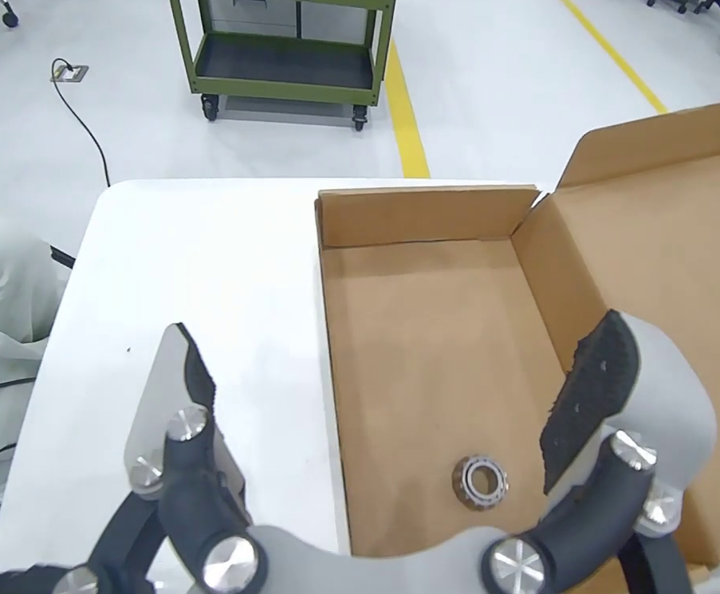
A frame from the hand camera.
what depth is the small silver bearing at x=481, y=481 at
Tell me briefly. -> Around 26.5 cm.
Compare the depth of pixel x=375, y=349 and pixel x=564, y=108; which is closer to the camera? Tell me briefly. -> Pixel x=375, y=349, it seems.
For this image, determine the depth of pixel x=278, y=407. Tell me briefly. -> 30.0 cm from the camera.
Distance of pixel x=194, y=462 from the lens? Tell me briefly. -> Close to 8.0 cm.
